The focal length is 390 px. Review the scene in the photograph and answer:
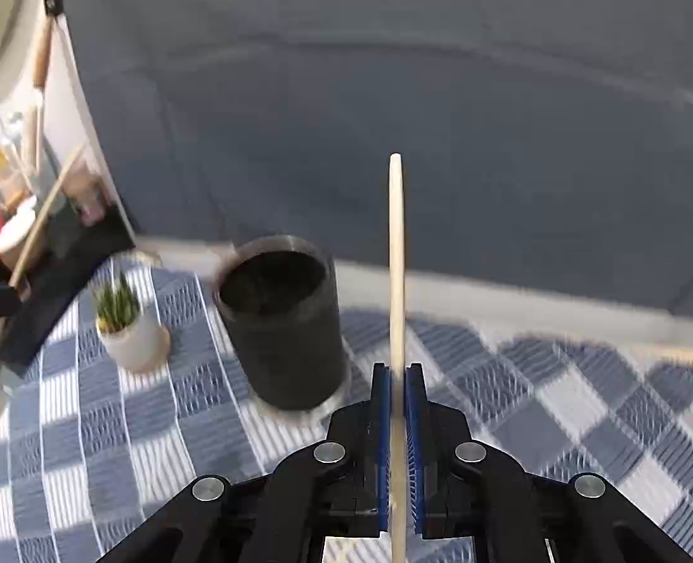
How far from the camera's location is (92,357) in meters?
0.47

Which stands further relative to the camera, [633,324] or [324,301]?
[633,324]

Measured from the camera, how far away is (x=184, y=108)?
1.454 ft

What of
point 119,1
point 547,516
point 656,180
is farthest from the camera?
point 119,1

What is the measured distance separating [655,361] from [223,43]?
66.9cm

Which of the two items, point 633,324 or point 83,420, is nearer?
point 83,420

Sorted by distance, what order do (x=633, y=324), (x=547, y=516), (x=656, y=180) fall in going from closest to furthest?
(x=547, y=516), (x=656, y=180), (x=633, y=324)

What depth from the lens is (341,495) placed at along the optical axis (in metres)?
0.07

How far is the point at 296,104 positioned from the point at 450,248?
0.26 m

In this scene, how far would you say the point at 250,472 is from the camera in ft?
1.17

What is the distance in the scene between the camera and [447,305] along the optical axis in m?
0.51

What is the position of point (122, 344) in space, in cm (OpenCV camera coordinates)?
(-26.8, 7.4, 40.4)

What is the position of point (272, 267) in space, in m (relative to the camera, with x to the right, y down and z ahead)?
(-0.069, -0.013, 0.364)

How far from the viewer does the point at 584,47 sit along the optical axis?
10.46 inches

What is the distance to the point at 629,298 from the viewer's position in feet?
1.45

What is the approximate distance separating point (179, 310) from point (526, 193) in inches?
18.79

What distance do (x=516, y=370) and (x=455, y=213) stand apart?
200 mm

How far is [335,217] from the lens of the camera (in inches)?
19.75

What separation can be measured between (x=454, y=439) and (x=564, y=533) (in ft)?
0.12

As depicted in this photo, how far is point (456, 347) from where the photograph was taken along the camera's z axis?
1.488 ft

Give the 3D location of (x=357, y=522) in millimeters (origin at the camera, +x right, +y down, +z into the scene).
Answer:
(1, 47, 65)

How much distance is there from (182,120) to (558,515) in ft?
1.79
